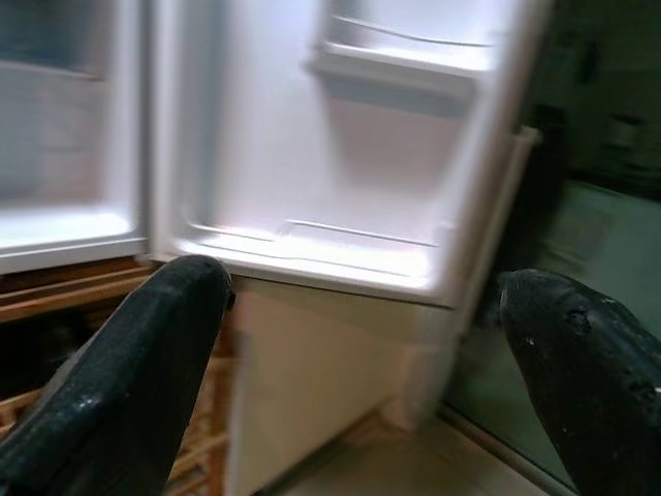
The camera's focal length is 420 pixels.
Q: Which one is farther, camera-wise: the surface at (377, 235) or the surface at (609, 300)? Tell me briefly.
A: The surface at (377, 235).
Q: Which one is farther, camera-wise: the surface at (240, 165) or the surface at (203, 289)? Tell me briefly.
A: The surface at (240, 165).
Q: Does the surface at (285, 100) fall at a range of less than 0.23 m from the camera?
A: no
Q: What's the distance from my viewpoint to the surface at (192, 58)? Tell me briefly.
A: It's 0.437 m away.
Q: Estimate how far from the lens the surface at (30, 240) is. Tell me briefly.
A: I'd estimate 0.487 m.
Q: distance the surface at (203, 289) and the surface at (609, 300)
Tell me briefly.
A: Close to 0.077 m.
